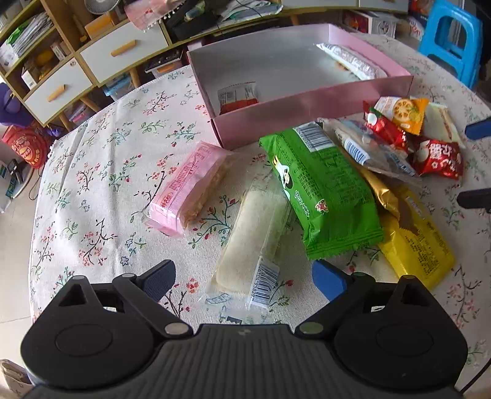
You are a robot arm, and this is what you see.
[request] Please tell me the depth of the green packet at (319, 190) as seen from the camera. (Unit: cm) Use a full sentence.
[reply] From the viewpoint of this photo, the green packet at (319, 190) is 13.5 cm away.
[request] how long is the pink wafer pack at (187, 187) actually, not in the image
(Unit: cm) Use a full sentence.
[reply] Measured along its longest side, the pink wafer pack at (187, 187) is about 8.8 cm.
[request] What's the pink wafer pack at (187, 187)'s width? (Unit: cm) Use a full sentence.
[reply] The pink wafer pack at (187, 187) is roughly 3.6 cm across.
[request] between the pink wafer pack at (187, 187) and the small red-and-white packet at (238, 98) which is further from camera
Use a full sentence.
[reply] Given the pink wafer pack at (187, 187) and the small red-and-white packet at (238, 98), the farther one from the lens is the small red-and-white packet.
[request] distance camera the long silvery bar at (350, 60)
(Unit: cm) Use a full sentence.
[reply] In camera coordinates, the long silvery bar at (350, 60) has a depth of 24.1 cm.
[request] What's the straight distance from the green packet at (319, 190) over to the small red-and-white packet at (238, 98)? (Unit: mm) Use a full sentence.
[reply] Measured point to point, the green packet at (319, 190) and the small red-and-white packet at (238, 98) are 166 mm apart.
